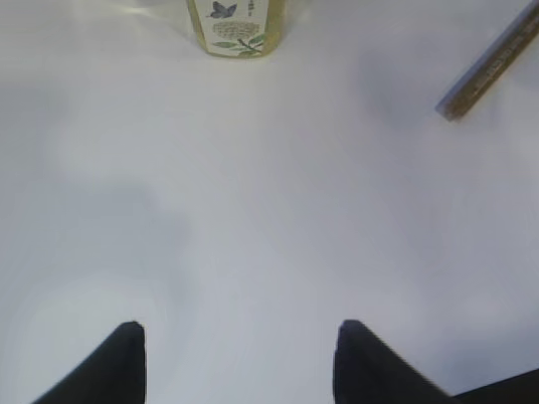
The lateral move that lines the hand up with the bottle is 0.4 cm right.
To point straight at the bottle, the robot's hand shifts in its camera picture up.
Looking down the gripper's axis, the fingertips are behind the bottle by 22.4 cm.
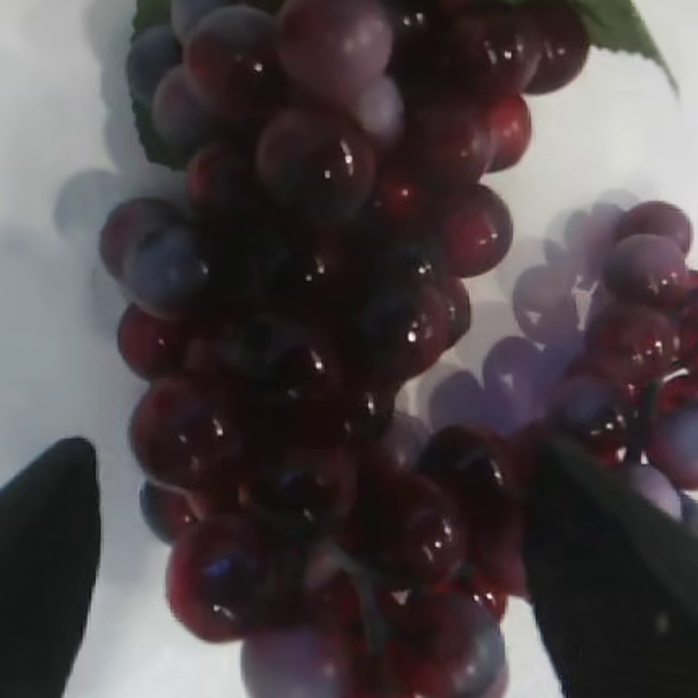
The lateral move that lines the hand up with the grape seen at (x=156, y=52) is 3.0 cm left.
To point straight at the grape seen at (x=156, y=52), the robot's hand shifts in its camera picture up.
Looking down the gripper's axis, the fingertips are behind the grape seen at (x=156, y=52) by 6.0 cm.
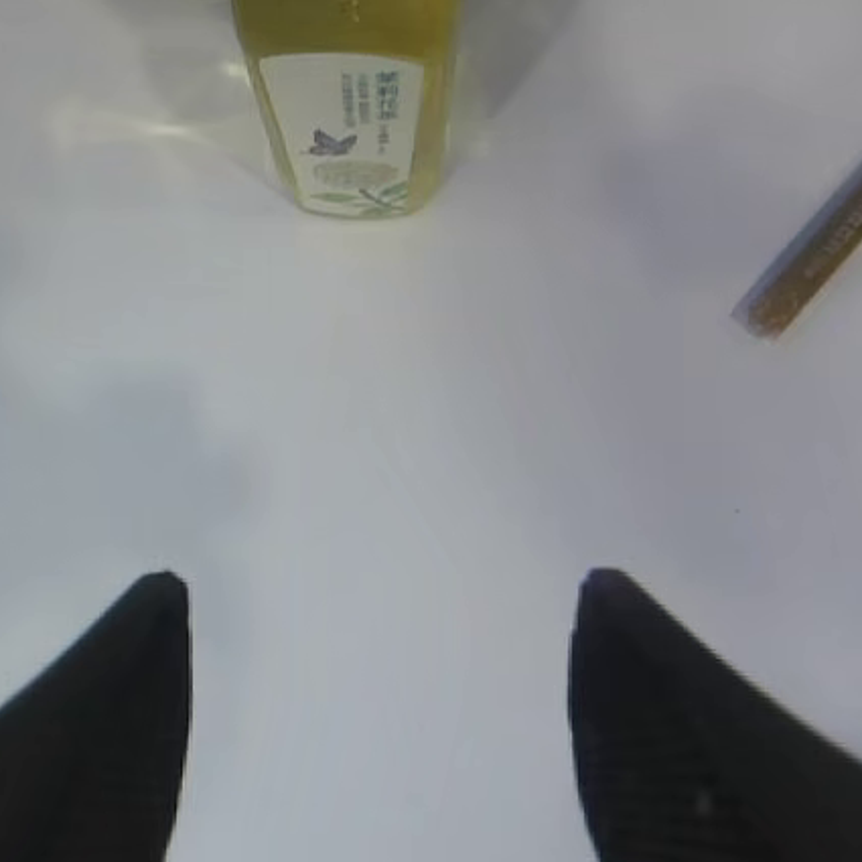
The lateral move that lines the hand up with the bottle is 0.7 cm left.
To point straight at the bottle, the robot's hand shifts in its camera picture up.
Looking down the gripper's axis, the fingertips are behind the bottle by 15.8 cm.
